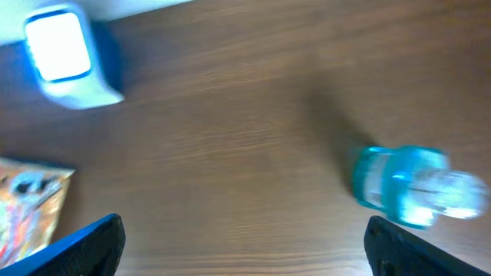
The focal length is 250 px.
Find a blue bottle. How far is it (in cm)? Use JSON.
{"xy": [408, 186], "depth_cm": 19.8}
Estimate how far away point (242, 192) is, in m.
0.355
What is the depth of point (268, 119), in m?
0.358
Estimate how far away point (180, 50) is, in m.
0.386
